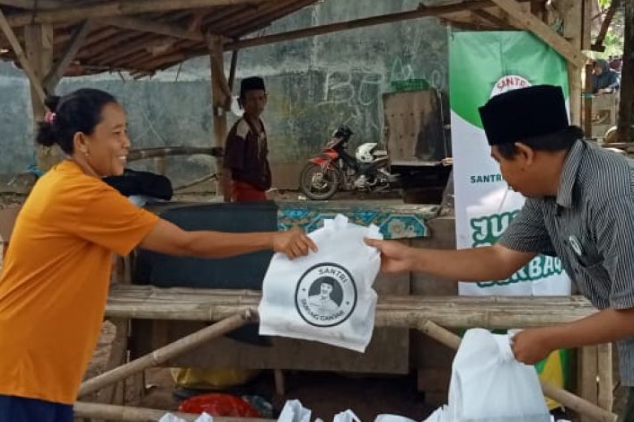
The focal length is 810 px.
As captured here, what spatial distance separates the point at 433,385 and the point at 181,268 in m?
1.54

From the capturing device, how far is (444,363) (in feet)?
14.5

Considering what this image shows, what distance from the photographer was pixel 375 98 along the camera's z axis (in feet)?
43.4

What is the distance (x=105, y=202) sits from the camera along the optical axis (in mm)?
2563

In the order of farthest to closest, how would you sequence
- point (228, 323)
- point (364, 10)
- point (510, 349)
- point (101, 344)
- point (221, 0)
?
point (364, 10) > point (101, 344) > point (221, 0) > point (228, 323) > point (510, 349)

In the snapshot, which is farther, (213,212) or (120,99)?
(120,99)

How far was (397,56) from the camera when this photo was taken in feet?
42.6

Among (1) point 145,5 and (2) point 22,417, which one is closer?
(2) point 22,417

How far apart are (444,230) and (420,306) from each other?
1.94 feet

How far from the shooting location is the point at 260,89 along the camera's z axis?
21.1ft

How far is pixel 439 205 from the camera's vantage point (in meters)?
4.53

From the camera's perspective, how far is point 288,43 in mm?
13199

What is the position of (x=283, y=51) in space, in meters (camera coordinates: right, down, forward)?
(-0.55, -2.61, 13.32)

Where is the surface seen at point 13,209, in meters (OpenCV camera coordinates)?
(-1.65, -0.01, 4.51)

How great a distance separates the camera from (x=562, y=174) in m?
2.08

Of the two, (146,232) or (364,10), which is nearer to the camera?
(146,232)

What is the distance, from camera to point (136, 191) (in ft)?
16.0

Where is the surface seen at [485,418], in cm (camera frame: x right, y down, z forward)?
(51, 63, 247)

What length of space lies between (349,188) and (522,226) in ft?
32.1

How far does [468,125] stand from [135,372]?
2.04 m

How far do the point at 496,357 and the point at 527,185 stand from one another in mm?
604

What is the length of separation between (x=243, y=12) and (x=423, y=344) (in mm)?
3611

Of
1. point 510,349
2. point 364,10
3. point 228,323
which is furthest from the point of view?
point 364,10
